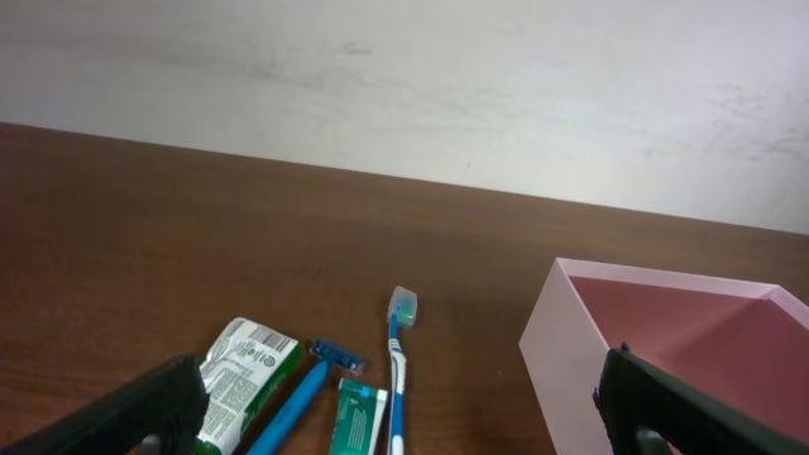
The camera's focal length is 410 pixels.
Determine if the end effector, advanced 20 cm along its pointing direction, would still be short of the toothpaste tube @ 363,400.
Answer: nope
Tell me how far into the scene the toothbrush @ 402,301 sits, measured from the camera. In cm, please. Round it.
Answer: roughly 36 cm
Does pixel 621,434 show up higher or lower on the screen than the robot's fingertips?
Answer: lower
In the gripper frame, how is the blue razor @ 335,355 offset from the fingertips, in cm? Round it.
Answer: left: 5 cm, down: 14 cm and forward: 16 cm
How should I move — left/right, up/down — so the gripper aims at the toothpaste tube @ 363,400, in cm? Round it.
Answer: left: 3 cm and down: 15 cm
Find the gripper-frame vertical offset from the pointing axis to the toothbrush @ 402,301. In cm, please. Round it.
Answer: down: 14 cm
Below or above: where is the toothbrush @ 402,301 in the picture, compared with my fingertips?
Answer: above
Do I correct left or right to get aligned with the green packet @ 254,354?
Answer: left
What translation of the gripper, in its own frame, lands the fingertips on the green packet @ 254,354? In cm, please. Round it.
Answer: left: 10 cm, down: 12 cm and forward: 13 cm
